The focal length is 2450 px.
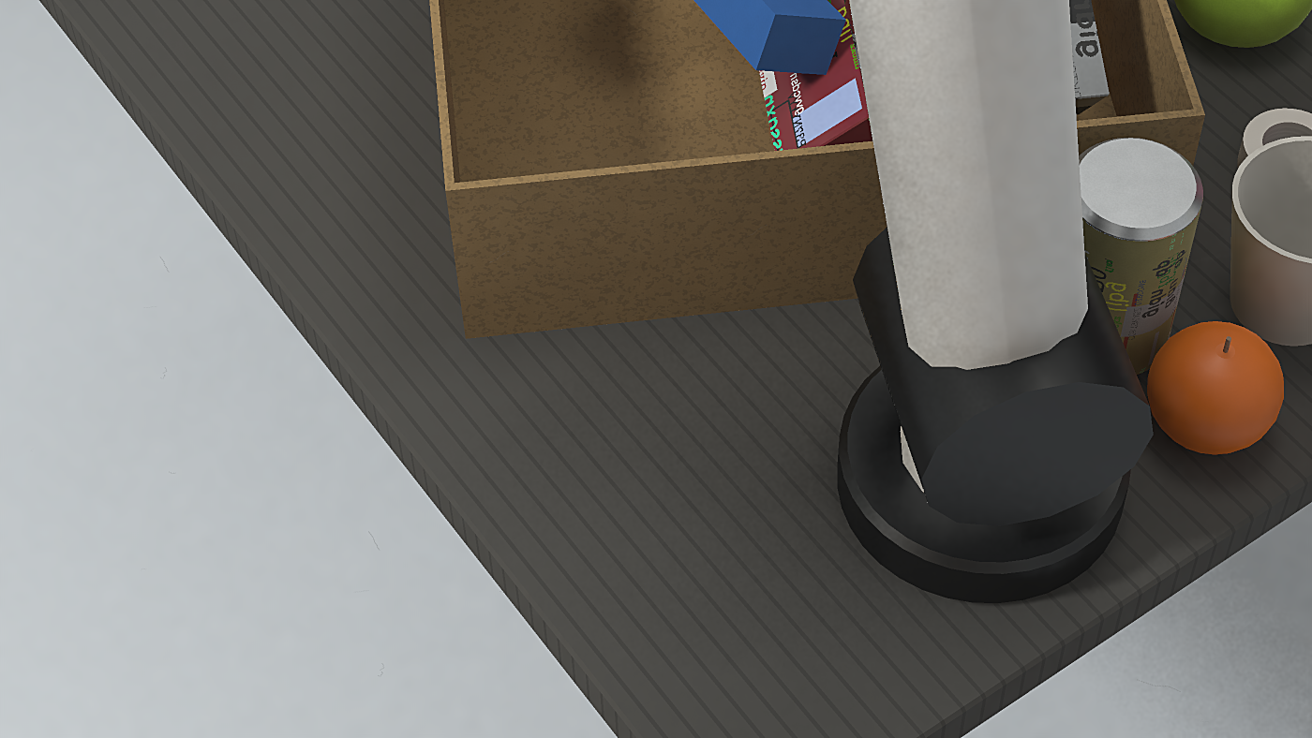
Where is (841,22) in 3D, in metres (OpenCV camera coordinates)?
(0.095, -0.178, 1.259)

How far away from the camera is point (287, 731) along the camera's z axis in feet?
6.622

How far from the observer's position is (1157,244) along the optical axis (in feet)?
3.885

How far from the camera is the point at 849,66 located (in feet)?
4.155

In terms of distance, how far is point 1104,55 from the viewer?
4.579 feet

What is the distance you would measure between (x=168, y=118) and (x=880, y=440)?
1.532 feet

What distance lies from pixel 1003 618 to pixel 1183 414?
136 millimetres

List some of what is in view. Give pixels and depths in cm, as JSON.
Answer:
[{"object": "can", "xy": [1139, 235], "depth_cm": 117.9}]

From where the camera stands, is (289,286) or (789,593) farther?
(289,286)

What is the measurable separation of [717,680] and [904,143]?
0.319 meters

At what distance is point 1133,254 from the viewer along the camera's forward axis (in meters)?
1.189

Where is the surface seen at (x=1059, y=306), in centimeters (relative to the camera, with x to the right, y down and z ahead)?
(17.6, -2.7, 106.9)

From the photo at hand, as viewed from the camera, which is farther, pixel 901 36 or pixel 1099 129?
pixel 1099 129

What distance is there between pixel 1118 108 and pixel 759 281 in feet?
0.800

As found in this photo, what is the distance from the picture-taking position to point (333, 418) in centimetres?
220.7

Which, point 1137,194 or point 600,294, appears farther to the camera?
point 600,294

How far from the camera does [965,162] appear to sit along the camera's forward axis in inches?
38.17

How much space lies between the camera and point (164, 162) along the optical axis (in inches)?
94.26
